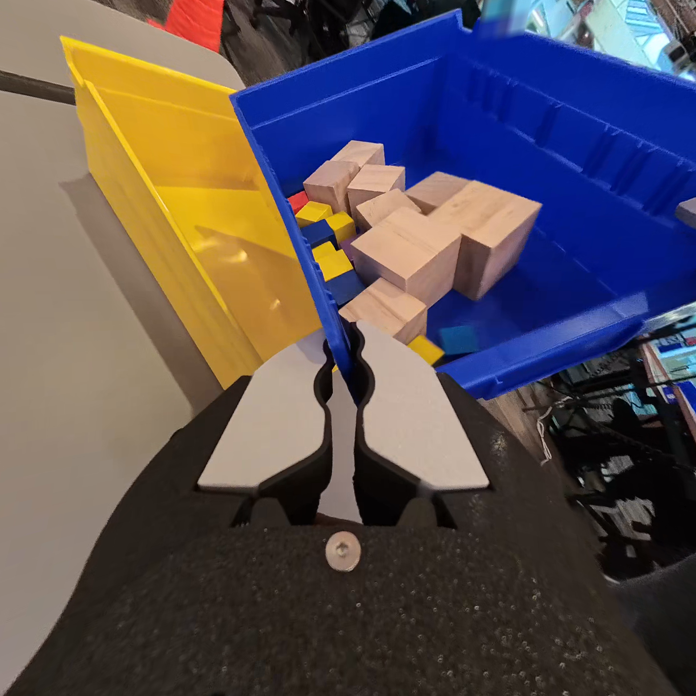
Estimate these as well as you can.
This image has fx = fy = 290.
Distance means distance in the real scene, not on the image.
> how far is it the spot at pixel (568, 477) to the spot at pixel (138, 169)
3177 mm
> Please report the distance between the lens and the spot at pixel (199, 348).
267 mm
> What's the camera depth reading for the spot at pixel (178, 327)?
271 mm
